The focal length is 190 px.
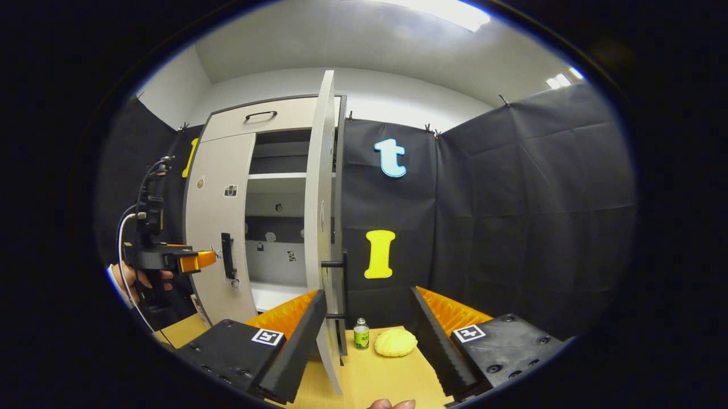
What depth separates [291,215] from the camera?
0.752 metres

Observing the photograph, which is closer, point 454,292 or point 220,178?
point 220,178

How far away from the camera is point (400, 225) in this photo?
1042mm

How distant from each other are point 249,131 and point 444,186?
3.569ft

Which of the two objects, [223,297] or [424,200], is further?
[424,200]

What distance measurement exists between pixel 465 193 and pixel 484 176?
0.163 m

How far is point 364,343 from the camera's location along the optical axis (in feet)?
1.805

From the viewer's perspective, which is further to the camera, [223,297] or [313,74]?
[313,74]

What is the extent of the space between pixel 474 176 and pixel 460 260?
0.532 meters

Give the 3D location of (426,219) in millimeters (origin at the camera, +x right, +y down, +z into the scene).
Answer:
(381, 75, 1088)

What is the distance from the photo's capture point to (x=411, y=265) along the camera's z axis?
1036mm

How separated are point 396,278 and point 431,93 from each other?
214.9 centimetres

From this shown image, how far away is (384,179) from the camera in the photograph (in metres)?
1.049

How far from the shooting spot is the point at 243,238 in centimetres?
41.0

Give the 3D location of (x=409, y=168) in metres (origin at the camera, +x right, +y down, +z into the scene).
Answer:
(0.283, -0.286, 1.103)

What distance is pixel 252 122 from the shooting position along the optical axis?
0.454 meters

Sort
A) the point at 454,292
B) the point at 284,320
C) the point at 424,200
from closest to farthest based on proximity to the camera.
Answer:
the point at 284,320
the point at 454,292
the point at 424,200

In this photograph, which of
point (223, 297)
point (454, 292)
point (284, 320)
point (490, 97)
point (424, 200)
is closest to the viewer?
point (284, 320)

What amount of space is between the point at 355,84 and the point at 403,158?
113.2cm

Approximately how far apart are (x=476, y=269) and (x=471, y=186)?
51.1 centimetres

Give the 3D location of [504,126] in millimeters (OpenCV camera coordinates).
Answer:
(742, -496, 662)

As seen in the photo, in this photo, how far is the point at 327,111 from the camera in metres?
0.234

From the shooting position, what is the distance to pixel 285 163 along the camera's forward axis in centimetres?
73.6
